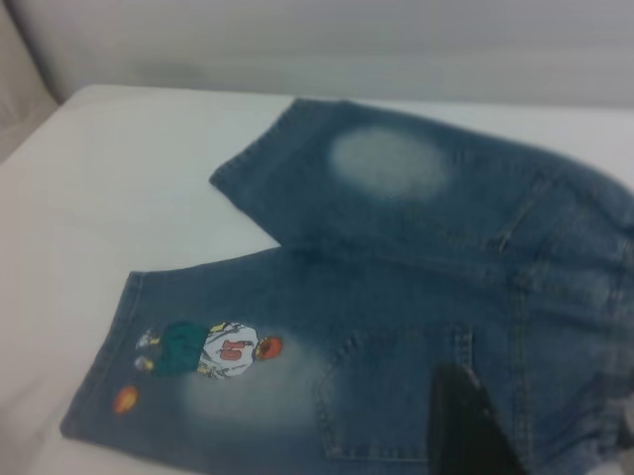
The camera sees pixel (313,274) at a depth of 599 millimeters.
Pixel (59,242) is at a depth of 764 millimeters.
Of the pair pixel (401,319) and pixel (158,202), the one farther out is pixel (158,202).
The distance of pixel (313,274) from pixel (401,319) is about 108 millimeters.
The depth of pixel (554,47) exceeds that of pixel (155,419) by 157 millimeters.
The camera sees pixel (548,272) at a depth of 522 millimeters.
